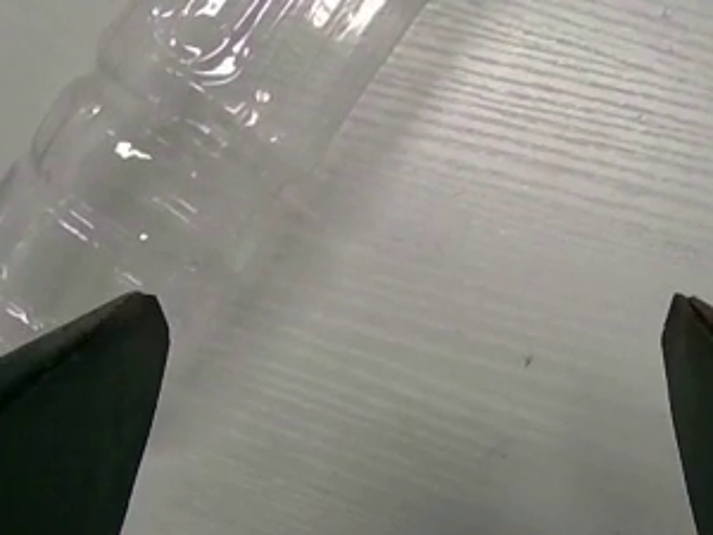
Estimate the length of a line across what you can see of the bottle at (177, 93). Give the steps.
True span ≈ 7.5 cm
Edge pixels: (103, 42), (303, 180)
Apparent span = √((303 − 103)² + (180 − 42)²) = 243 px
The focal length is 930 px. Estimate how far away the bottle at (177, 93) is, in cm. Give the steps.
Depth = focal length × true span ÷ apparent span = 930 × 7.5 ÷ 243 = 28.7 cm
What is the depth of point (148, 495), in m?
0.272
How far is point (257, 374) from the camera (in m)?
0.270
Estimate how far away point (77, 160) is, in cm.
27.8
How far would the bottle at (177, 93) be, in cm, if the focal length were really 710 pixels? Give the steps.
Depth = focal length × true span ÷ apparent span = 710 × 7.5 ÷ 243 = 21.9 cm
